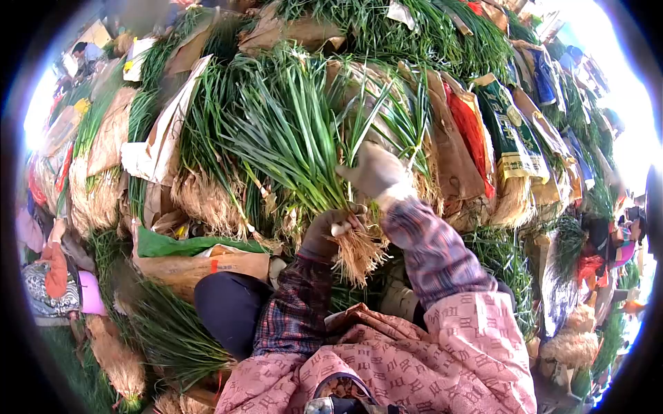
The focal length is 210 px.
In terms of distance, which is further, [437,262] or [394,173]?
[394,173]

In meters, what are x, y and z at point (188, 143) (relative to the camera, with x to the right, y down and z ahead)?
(-0.487, -0.207, 0.535)

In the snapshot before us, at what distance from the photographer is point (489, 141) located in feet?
1.59

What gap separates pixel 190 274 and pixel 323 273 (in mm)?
503

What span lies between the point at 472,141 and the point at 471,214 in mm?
231

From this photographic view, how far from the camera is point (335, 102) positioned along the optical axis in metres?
0.51

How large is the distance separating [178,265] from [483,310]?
29.91 inches

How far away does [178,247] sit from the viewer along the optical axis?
482 mm

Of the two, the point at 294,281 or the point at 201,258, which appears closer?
the point at 294,281

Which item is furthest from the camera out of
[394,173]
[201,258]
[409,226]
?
[201,258]

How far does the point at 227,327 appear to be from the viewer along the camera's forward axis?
31.3 centimetres

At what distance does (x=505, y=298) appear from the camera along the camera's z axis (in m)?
0.22

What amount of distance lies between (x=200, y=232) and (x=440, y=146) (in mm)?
800

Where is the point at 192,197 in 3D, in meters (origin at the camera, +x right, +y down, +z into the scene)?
(-0.417, -0.029, 0.501)

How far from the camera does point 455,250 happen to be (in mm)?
284

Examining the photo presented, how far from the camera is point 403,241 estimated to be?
331mm

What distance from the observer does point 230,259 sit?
577mm

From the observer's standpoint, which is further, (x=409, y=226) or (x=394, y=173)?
(x=394, y=173)

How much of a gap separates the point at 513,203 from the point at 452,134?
319 millimetres

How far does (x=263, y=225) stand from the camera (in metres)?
0.58

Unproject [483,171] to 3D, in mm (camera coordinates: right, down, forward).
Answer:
(410, -102, 494)

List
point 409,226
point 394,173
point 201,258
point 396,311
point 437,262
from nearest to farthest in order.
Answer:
point 437,262 → point 409,226 → point 394,173 → point 201,258 → point 396,311

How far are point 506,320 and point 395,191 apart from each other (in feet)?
0.88
